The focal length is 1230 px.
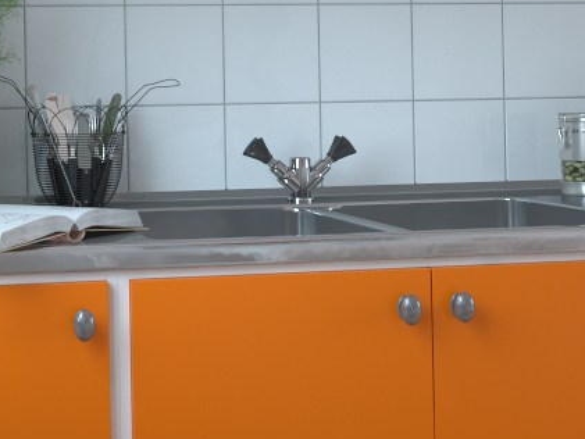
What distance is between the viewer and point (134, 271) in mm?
1611

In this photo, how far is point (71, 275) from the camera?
159cm

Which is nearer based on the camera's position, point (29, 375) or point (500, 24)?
point (29, 375)

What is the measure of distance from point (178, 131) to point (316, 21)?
34 cm

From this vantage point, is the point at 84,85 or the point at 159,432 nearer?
the point at 159,432

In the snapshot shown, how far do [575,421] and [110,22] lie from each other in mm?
1041

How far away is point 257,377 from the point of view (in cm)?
166

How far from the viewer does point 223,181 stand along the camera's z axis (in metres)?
2.32

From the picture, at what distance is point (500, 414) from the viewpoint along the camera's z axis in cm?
177

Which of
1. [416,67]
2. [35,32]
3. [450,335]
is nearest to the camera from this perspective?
[450,335]

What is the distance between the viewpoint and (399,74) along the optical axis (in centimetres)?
241

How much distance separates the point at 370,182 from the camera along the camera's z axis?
2406mm

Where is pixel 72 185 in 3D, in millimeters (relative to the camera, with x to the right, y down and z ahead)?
(-377, -56, 2105)

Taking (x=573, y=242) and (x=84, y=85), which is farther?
(x=84, y=85)

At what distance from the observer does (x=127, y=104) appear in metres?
2.25

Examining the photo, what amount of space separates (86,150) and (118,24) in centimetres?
25

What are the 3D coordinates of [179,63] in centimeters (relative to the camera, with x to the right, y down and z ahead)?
(-21, -29, 227)

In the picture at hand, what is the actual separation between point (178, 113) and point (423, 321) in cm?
75

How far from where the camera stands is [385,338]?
5.62 feet

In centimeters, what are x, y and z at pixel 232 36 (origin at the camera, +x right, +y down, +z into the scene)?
(-11, -34, 230)

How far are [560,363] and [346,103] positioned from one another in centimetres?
76

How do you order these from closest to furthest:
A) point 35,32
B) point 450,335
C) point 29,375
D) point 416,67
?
point 29,375
point 450,335
point 35,32
point 416,67

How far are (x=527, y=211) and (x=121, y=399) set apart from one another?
3.04 ft
